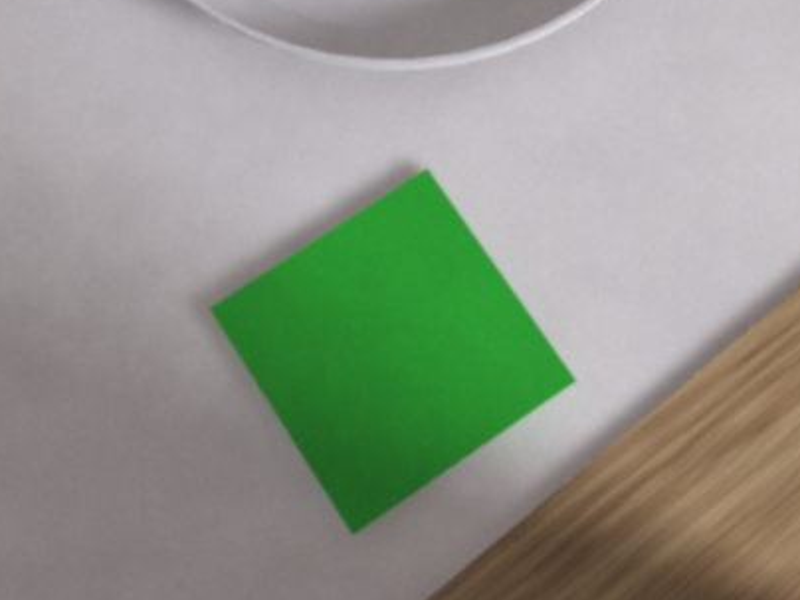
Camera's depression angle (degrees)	80 degrees
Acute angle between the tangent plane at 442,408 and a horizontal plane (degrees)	0 degrees
